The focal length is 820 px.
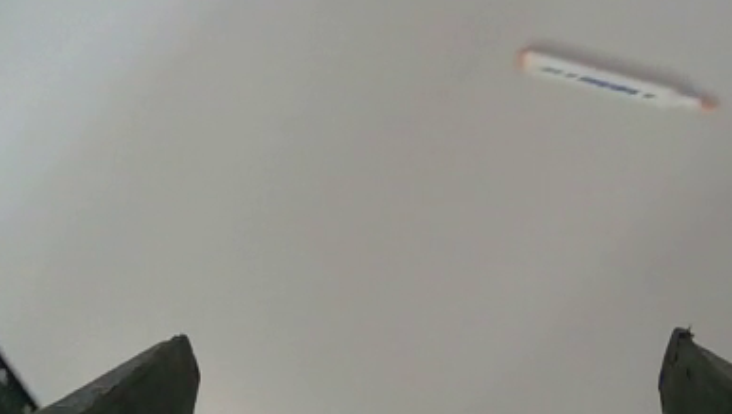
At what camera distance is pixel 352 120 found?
0.498m

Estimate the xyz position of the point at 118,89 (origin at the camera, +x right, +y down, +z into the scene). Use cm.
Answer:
(-16.2, -7.6, 56.0)

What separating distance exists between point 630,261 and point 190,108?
29.1 centimetres

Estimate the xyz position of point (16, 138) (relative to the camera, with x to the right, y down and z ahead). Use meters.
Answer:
(-0.234, -0.045, 0.574)

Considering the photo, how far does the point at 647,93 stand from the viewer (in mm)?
444

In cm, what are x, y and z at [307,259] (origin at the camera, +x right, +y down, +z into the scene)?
(-3.3, 3.2, 48.1)

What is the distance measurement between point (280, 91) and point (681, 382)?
1.361 feet

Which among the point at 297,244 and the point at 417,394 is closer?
the point at 417,394

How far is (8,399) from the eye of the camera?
0.515m

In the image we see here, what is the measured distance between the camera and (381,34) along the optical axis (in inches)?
20.05

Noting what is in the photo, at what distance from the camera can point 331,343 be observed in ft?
1.512

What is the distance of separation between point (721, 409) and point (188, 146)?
17.81 inches

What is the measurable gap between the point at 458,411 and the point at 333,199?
0.475 ft

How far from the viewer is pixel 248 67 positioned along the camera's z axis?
20.97 inches

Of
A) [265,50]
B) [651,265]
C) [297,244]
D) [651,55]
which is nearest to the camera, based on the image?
[651,265]

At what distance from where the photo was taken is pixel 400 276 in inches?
18.11

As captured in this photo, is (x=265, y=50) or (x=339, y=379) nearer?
(x=339, y=379)

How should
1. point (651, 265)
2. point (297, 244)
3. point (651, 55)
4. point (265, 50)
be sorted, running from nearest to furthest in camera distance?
point (651, 265) → point (651, 55) → point (297, 244) → point (265, 50)

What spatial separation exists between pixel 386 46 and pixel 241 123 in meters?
0.103

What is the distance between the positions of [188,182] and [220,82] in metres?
0.068

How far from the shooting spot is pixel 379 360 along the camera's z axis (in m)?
0.450

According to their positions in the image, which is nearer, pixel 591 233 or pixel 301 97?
pixel 591 233

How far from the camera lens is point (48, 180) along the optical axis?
0.555 m
